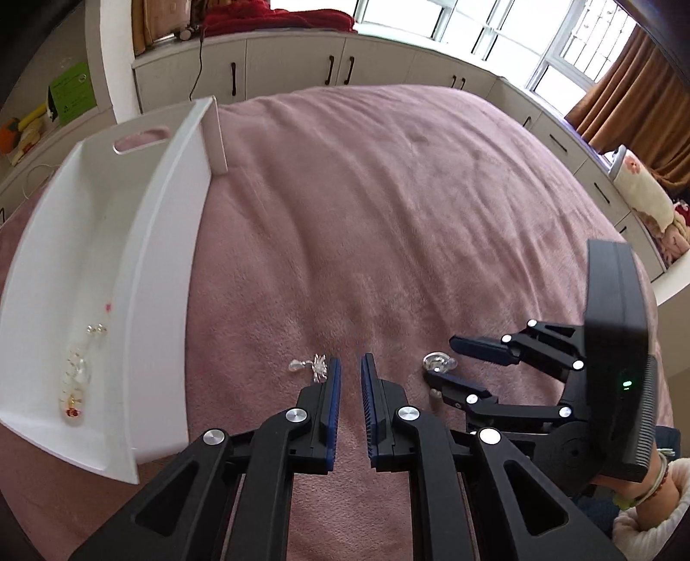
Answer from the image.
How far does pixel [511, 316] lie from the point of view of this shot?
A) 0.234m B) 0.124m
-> A) 0.234m
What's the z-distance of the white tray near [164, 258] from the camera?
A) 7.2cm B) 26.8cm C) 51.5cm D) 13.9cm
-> D) 13.9cm
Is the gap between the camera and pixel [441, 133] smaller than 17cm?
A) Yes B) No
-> B) No
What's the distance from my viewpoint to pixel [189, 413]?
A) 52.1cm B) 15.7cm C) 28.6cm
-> B) 15.7cm
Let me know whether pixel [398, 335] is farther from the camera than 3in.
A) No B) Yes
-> B) Yes
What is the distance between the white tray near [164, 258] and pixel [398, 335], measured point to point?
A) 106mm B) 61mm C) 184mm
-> C) 184mm
